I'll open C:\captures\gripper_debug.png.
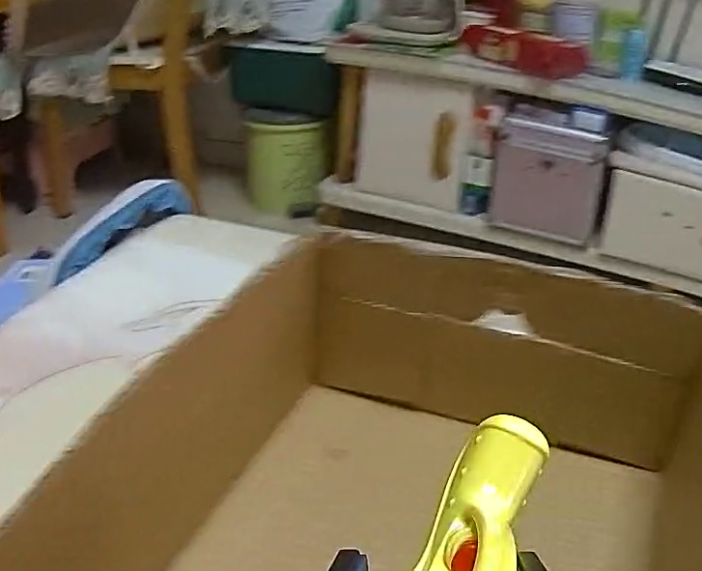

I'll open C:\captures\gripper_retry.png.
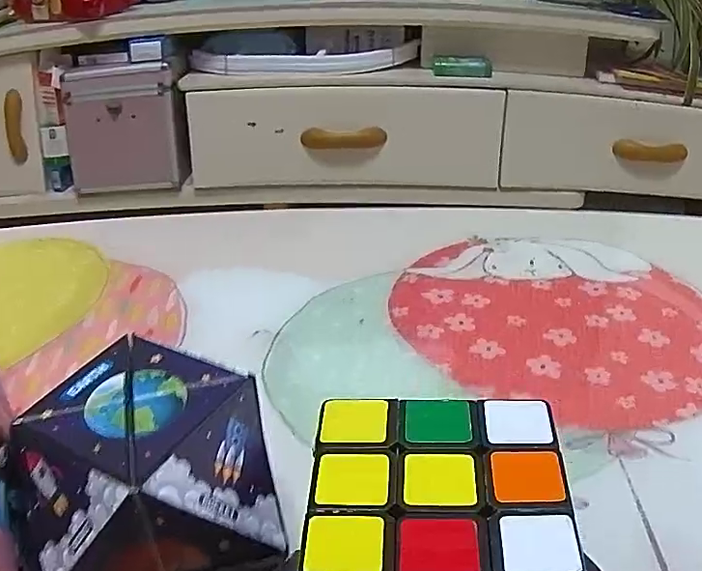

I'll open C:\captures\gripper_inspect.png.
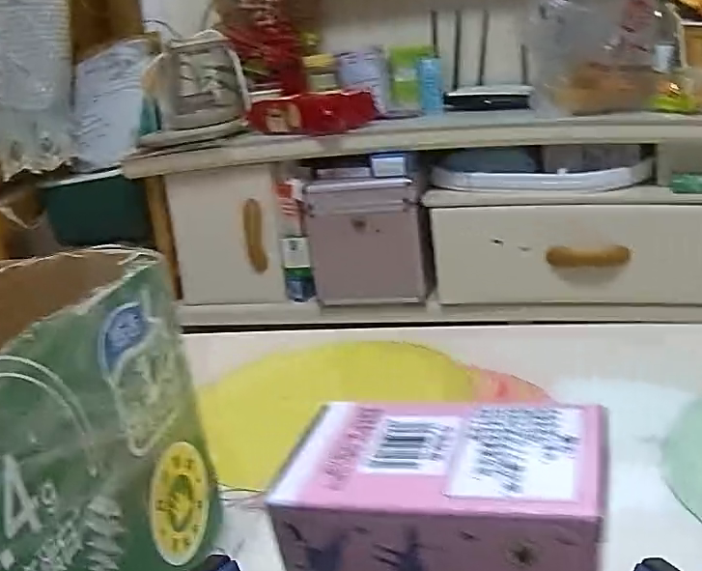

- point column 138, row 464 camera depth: 0.19 metres
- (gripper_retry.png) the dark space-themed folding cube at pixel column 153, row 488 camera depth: 0.13 metres
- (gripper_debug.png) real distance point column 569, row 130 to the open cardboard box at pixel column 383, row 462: 1.07 metres
